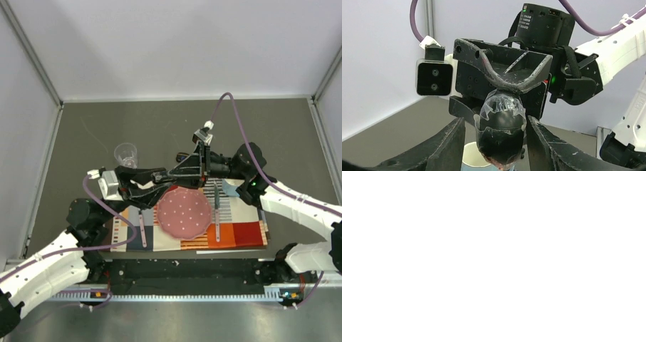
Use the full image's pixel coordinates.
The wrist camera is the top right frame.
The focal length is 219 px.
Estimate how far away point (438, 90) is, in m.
0.27
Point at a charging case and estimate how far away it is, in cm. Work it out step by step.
Location: (501, 124)
Endpoints: (475, 126), (524, 133)
Apparent size = √((524 − 475)² + (133 − 126)²) = 49 px
Physical size ≈ 2.6 cm
Depth = focal length × physical size ÷ apparent size = 219 × 2.6 ÷ 49 = 11.6 cm
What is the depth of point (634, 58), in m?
0.34
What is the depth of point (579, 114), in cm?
81.6
